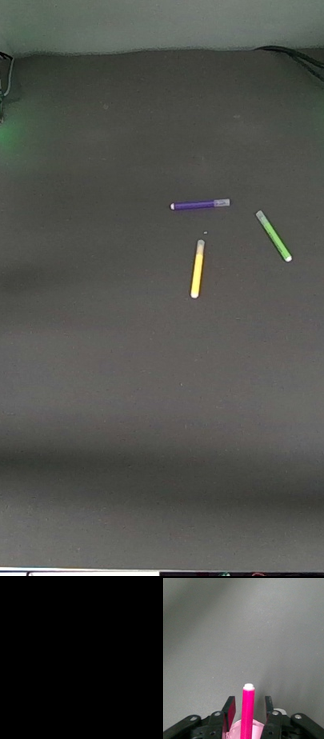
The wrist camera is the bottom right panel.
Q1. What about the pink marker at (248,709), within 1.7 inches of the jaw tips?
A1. yep

